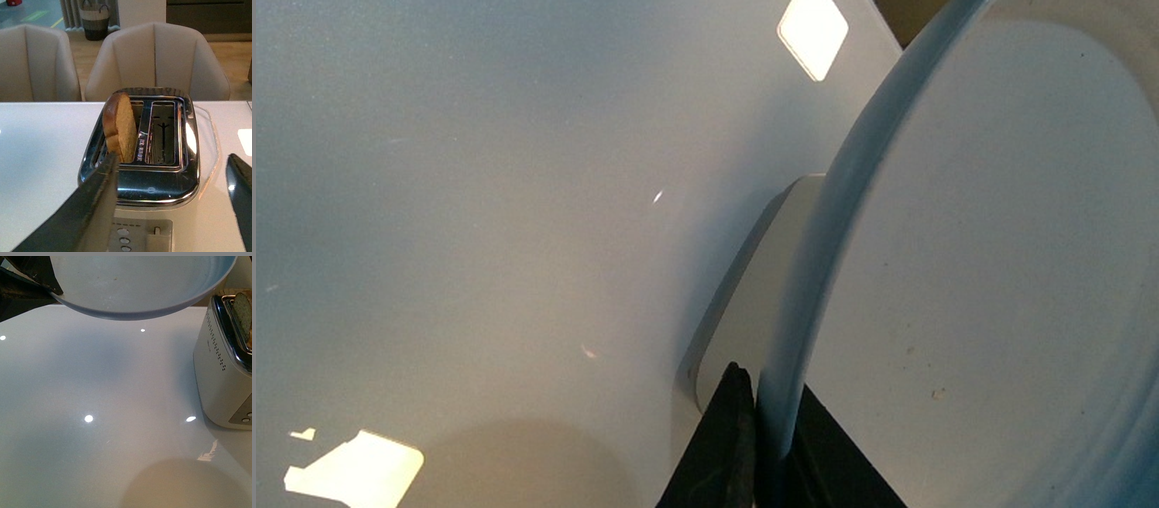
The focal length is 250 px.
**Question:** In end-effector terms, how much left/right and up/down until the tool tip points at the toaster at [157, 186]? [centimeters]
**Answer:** left 0.1 cm; down 14.7 cm

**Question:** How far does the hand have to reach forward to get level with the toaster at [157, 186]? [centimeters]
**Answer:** 11.8 cm

